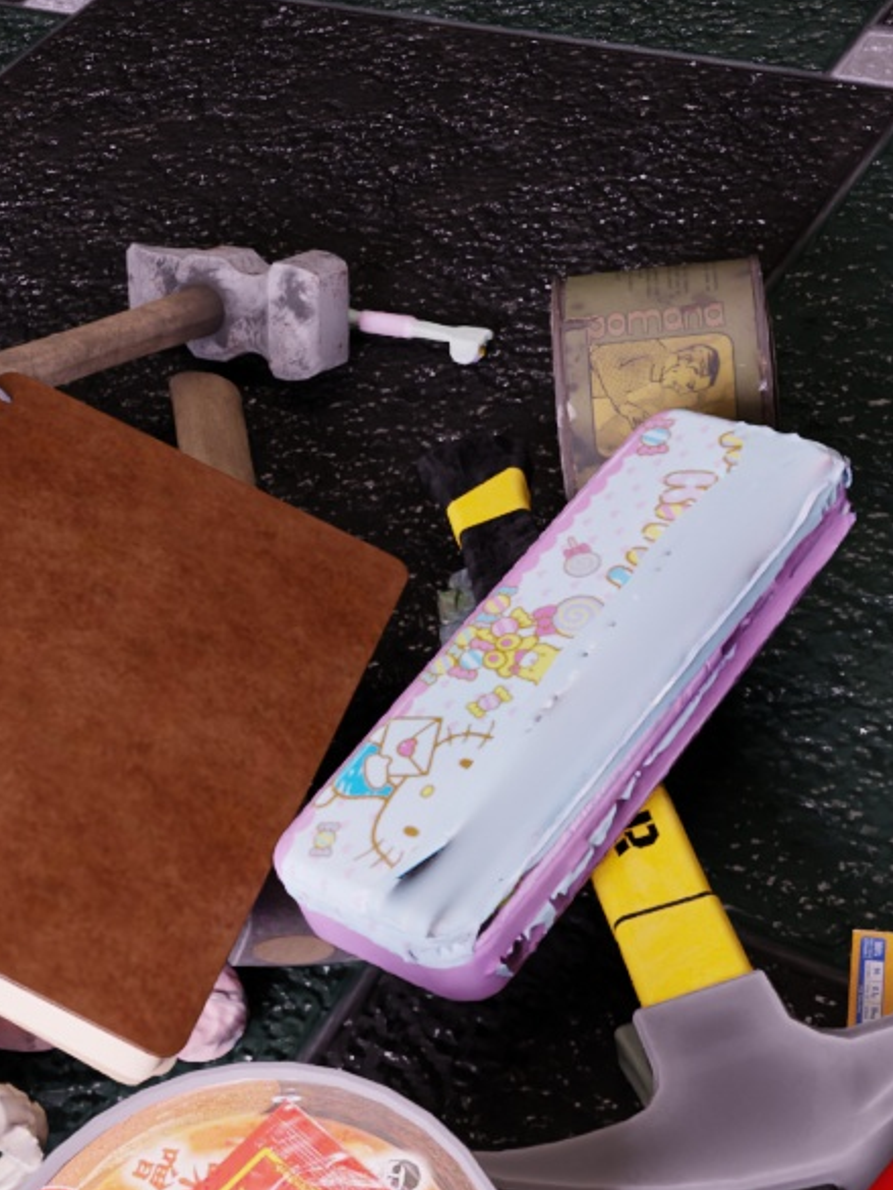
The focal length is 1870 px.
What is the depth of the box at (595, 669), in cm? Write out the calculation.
Opposite edges: (781, 434), (357, 958)
Actual size ~ 19.7 cm
Apparent size = sqrt((781 - 357)**2 + (958 - 434)**2) = 674 px
Distance = focal length * actual size / apparent size = 1870 * 19.7 / 674 = 54.7 cm
